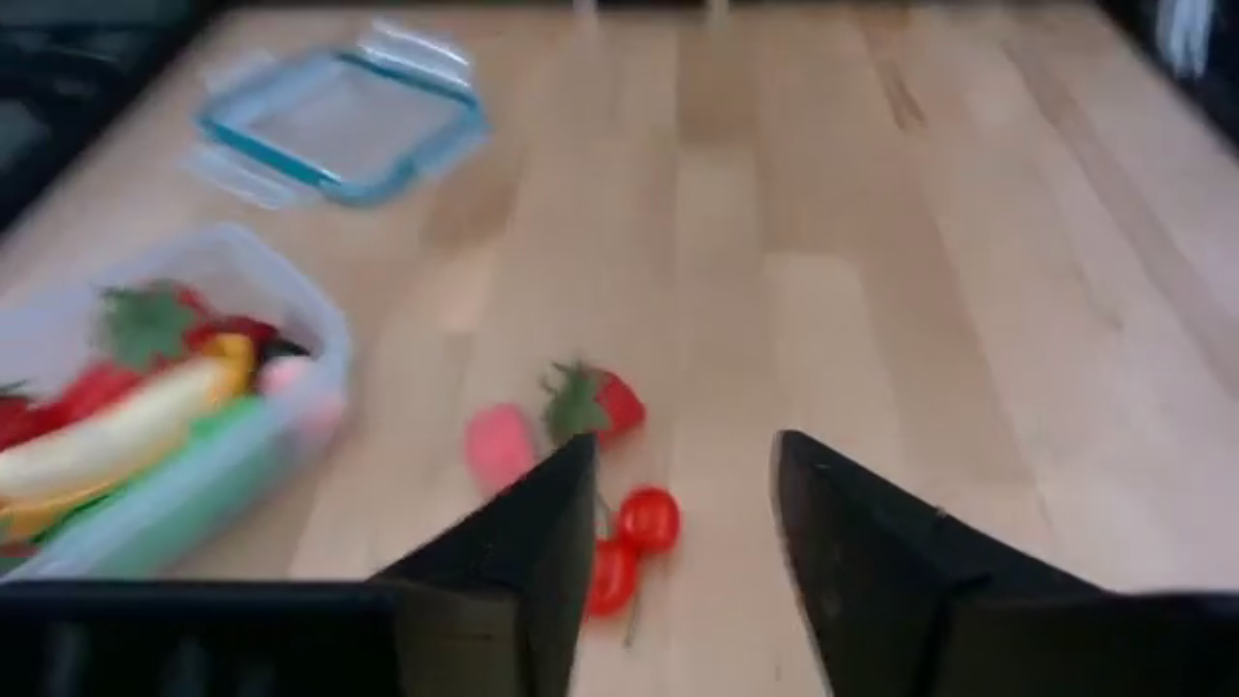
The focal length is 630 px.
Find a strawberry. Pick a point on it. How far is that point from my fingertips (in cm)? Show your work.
Where the fingertips would meet: pixel (683, 464), depth ≈ 11.0 cm
Strawberry: pixel (595, 405), depth ≈ 24.2 cm
Ahead = object depth − fingertip depth = 24.2 − 11.0 = 13.2 cm
Right of the fingertips ≈ -2.2 cm
Down from the fingertips ≈ 0.0 cm
Straight-line distance = √(ahead² + right² + down²) = √(13.2² + (-2.2)² + 0.0²) = 13.4 cm
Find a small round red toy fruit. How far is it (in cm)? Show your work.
Location: (647, 521)
Edges: (647, 486), (647, 552)
Size in pixels = 552 − 486 = 66 px
Physical size ≈ 2.3 cm
Depth = focal length × physical size / size in pixels = 630 × 2.3 / 66 = 22.0 cm
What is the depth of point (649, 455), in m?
0.255
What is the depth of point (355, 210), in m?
0.357
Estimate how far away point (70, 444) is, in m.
0.222
